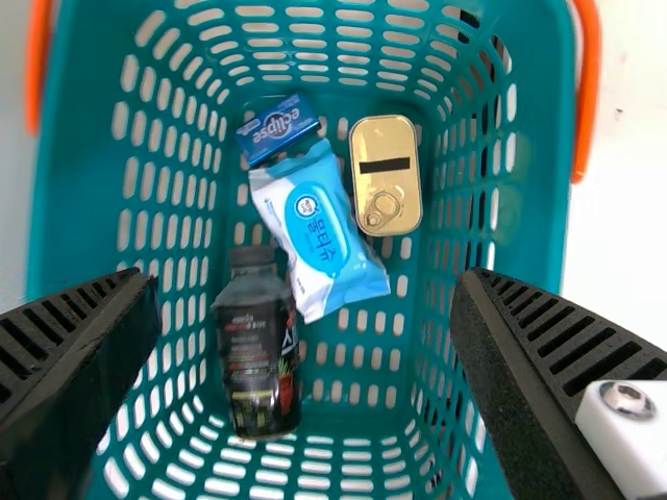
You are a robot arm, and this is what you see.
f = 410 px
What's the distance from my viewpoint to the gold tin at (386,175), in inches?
Approx. 13.6 in.
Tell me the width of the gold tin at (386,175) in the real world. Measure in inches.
Approx. 2.2 in.
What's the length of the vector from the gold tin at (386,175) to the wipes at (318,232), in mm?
Approx. 75 mm.
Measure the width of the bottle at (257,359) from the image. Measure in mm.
Approx. 65 mm.
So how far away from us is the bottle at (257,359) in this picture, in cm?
Approx. 33.2 cm.
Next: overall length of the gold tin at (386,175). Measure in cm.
Approx. 10.0 cm.
